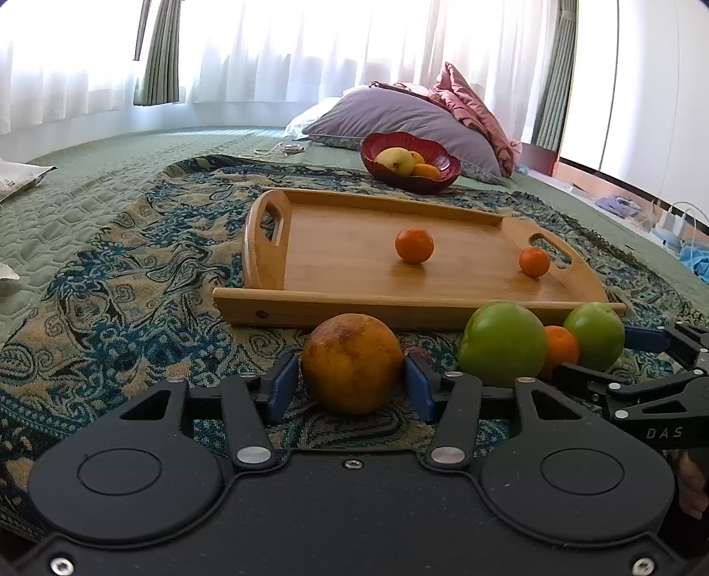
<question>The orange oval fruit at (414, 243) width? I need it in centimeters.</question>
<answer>3.6</answer>
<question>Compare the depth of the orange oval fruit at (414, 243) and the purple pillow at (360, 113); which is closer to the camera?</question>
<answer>orange oval fruit</answer>
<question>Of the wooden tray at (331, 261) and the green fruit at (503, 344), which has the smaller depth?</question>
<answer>green fruit</answer>
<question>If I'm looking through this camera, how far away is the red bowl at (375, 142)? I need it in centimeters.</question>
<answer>69.2</answer>
